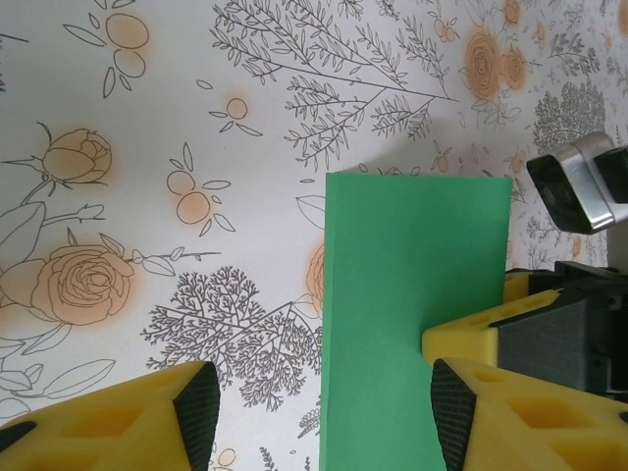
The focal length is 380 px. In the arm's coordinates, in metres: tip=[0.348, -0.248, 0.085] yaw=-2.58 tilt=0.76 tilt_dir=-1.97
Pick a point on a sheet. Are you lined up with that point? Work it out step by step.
Sheet: at (412, 294)
Going straight down, the gripper lands at: (214, 320)
Error right in the picture ≈ 0.087 m
Error up in the picture ≈ 0.002 m
Picture right, in the arm's axes = (cos(yaw), sin(yaw)) = (cos(-2.58), sin(-2.58)) = (-0.846, -0.533)
Picture up, in the arm's axes = (-sin(yaw), cos(yaw)) = (0.533, -0.846)
Move = error right · picture right + error up · picture up = 0.087 · (-0.846, -0.533) + 0.002 · (0.533, -0.846) = (-0.073, -0.048) m
Goal = tip + move = (0.348, -0.248) + (-0.073, -0.048) = (0.275, -0.296) m
Length of the move = √((-0.073)² + (-0.048)²) = 0.087 m
Lined up (within 0.02 m)? 0.087 ≥ 0.02, so no
